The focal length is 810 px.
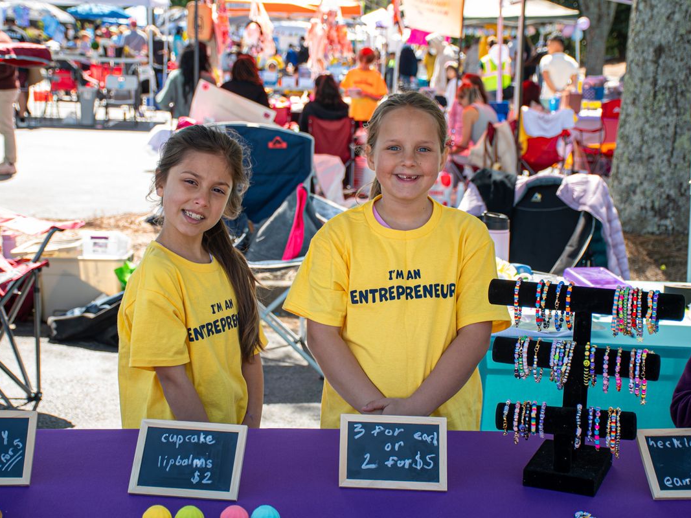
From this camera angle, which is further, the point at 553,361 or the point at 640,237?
the point at 640,237

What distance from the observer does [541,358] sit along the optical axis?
4.99 ft

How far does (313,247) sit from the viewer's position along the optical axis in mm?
2046

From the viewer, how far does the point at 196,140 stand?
6.74 ft

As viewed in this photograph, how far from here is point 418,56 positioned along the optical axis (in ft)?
82.3

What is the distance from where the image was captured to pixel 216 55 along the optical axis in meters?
9.73

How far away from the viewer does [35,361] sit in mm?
4456

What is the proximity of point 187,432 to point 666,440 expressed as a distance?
0.93 m

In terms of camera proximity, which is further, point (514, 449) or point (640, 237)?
point (640, 237)

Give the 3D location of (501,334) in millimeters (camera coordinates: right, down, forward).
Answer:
(586, 284, 3041)

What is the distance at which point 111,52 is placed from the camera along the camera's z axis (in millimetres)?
21247

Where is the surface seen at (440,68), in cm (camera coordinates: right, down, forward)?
(172, -345, 1459)

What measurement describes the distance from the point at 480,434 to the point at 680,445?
42 cm

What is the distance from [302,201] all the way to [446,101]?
8.25 meters

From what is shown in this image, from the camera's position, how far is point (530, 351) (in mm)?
1520

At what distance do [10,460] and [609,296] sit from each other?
1.18m

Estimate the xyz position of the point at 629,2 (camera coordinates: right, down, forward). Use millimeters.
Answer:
(5841, -5290, 16722)

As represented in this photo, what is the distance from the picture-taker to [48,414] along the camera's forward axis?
12.5ft

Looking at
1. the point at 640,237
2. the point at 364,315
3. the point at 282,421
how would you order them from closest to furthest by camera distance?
the point at 364,315 → the point at 282,421 → the point at 640,237

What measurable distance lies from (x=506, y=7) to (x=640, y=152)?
40.3 feet

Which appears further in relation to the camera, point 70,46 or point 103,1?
point 70,46

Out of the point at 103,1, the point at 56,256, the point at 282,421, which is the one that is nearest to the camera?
the point at 282,421

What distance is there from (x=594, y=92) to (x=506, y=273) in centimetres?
1395
